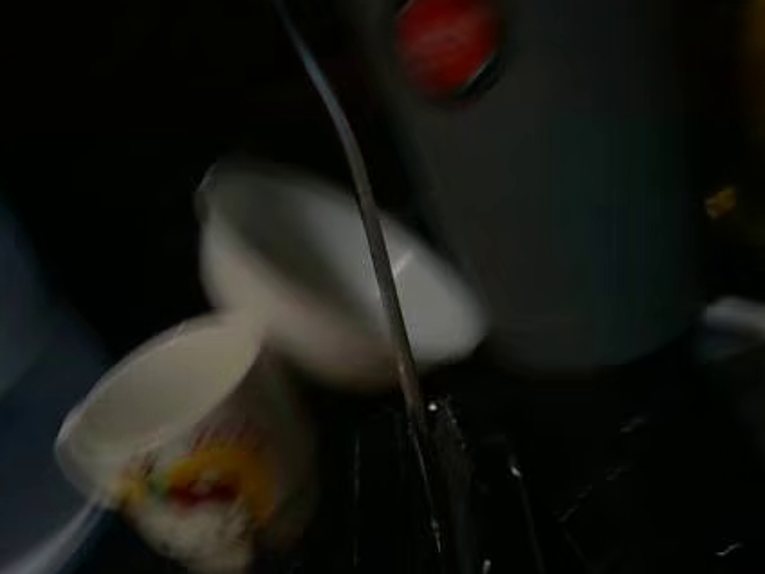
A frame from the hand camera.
the mug - width	8.8 cm
depth reading for the mug	28.7 cm
